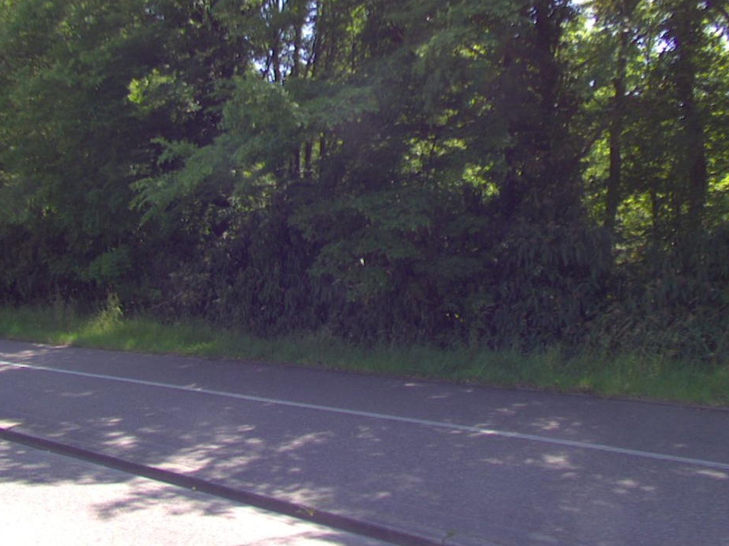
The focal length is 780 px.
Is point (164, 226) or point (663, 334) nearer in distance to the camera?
point (663, 334)

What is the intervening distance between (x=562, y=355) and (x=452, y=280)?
193cm

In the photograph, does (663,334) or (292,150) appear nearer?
(292,150)

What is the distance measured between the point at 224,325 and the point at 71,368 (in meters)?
4.05

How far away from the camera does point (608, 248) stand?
13.3m

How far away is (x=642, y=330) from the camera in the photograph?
11174 mm

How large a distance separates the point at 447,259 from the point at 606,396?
4164 mm

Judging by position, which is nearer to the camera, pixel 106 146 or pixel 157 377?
pixel 157 377

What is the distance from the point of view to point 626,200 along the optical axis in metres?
14.2

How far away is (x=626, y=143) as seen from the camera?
1531 cm

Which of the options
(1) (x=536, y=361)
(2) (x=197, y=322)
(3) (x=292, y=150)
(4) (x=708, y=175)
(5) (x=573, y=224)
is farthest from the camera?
(2) (x=197, y=322)

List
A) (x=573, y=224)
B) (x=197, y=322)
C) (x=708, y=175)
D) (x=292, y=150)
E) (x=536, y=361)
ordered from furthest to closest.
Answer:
(x=197, y=322) > (x=708, y=175) > (x=573, y=224) > (x=536, y=361) > (x=292, y=150)

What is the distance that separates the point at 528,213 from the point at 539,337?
146 inches

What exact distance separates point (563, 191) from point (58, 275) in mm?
13741

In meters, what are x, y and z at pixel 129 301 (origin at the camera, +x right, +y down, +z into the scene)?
(-5.78, 0.69, 18.67)

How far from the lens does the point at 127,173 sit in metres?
16.2

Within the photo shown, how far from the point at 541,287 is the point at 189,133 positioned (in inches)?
469

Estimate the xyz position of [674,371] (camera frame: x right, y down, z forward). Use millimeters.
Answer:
(3493, 1085, 9252)

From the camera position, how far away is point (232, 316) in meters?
15.3

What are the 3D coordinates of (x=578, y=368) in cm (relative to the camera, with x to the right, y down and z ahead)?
(257, 111, 971)

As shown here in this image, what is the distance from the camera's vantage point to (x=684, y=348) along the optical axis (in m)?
10.9

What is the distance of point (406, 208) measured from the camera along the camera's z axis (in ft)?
35.8

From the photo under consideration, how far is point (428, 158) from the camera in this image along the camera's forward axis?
12.9 m
